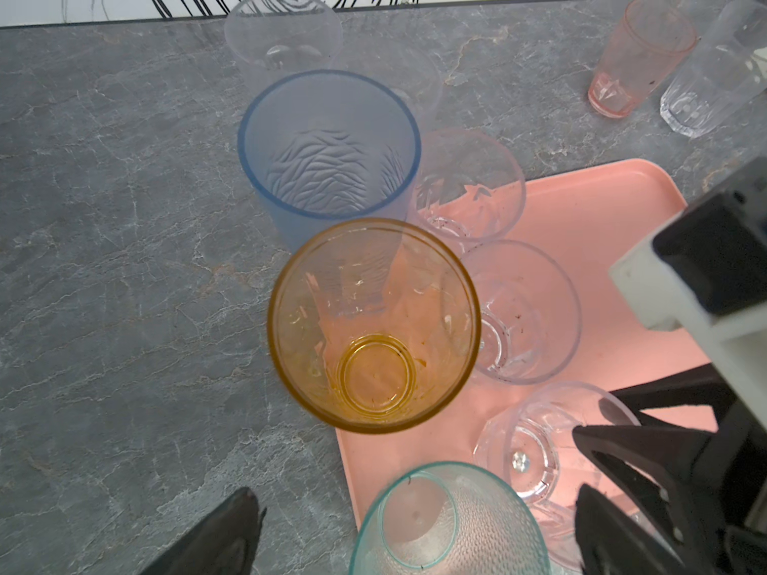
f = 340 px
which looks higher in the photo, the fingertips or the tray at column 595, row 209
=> the tray at column 595, row 209
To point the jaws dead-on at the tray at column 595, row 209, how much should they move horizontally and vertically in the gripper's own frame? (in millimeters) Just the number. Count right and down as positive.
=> 183, -17
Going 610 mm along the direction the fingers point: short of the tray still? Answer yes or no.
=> no
